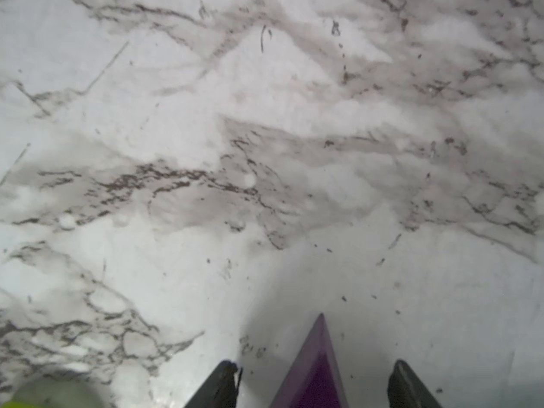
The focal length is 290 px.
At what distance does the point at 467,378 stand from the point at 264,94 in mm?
116

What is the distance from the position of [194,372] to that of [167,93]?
0.301 feet

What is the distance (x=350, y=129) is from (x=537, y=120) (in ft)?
0.212

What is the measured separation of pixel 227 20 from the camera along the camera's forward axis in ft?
0.358

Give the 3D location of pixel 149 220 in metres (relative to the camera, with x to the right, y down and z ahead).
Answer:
(-0.041, 0.006, 0.110)

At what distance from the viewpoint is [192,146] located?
109 millimetres

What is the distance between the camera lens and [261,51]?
107 mm

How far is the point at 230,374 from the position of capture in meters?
0.091

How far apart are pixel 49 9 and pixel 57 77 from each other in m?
0.023

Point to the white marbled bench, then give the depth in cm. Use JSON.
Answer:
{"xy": [313, 122], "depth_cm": 10.2}

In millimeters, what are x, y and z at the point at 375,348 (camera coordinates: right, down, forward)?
(36, 47, 94)

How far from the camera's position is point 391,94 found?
0.098 metres

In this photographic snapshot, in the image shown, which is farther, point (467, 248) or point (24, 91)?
point (24, 91)

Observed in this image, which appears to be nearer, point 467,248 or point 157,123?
point 467,248

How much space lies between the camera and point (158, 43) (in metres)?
0.113

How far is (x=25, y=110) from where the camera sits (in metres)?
0.120

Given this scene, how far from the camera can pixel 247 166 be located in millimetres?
105
